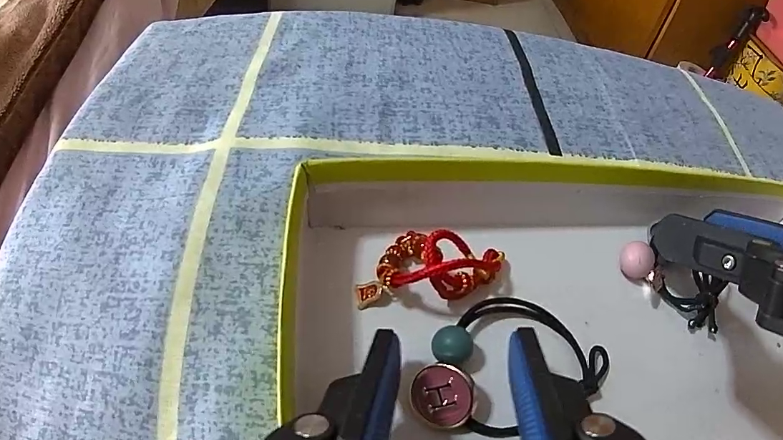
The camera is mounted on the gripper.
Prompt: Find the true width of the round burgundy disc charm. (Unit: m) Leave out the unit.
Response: 0.019

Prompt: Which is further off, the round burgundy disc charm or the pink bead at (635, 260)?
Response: pink bead

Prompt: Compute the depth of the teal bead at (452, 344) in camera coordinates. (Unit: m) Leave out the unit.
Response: 0.131

